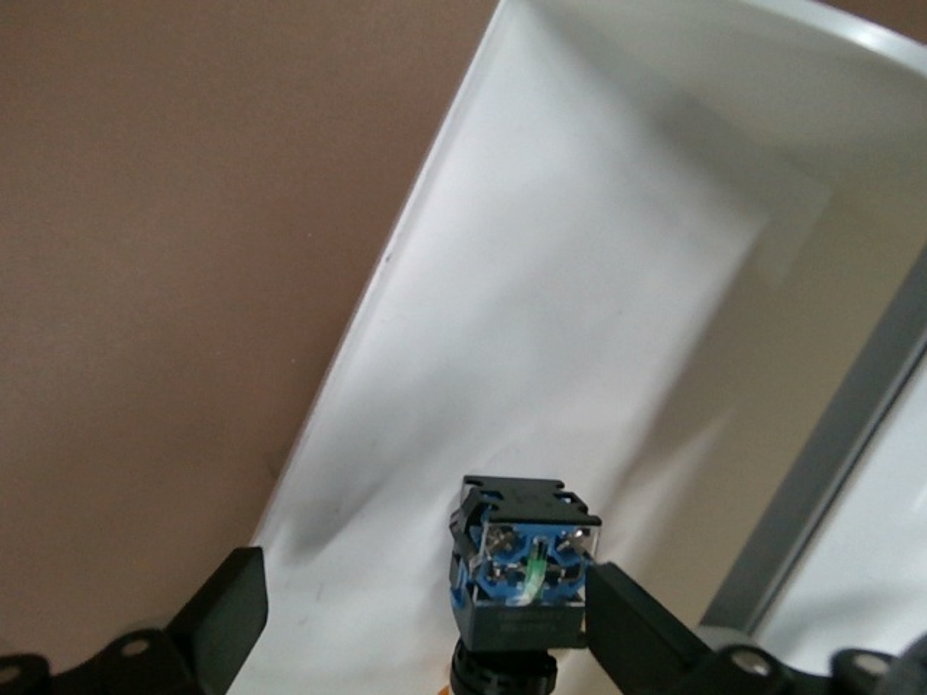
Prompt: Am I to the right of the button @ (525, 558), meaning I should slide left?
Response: No

